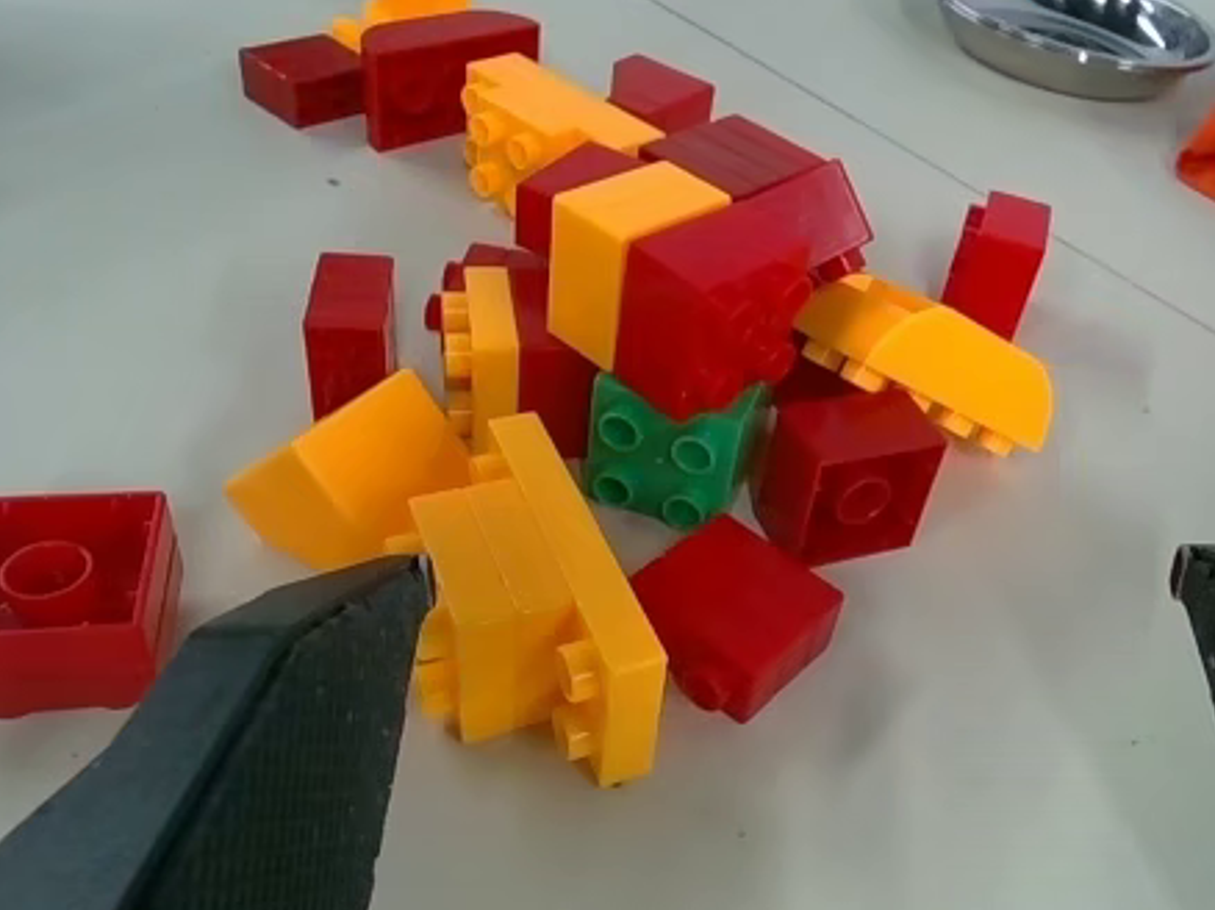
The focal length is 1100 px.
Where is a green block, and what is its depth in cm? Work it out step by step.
Location: (675, 448)
Endpoints: (588, 447), (745, 461)
Apparent size = sqrt((745 - 588)^2 + (461 - 447)^2) = 158 px
Physical size: about 3.2 cm
Depth = focal length * physical size / apparent size = 1100 * 3.2 / 158 = 22.3 cm
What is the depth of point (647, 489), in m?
0.218
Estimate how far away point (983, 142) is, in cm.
42.0
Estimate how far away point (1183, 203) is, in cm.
40.9
